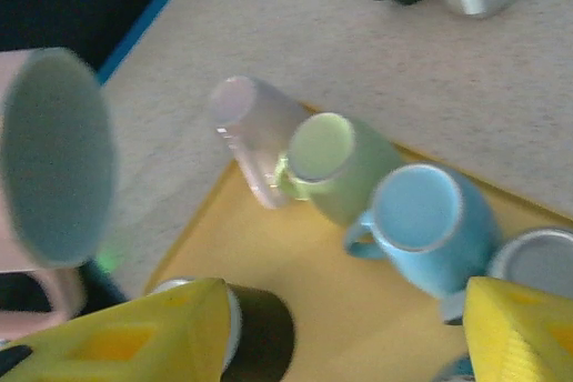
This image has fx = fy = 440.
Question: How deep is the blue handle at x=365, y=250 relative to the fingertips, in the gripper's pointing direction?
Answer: 20 centimeters

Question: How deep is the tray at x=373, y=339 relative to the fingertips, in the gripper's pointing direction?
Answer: 16 centimeters

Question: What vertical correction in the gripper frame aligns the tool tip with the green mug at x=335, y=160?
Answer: down: 7 centimeters

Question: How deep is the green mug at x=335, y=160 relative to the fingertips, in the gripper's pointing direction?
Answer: 19 centimeters

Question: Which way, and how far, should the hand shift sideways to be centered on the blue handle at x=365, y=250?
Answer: right: 2 centimeters

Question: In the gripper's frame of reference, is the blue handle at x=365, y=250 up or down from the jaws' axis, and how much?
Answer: down: 16 centimeters

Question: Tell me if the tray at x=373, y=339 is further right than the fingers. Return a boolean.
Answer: true

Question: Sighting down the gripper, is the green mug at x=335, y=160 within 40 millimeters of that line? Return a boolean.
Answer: false

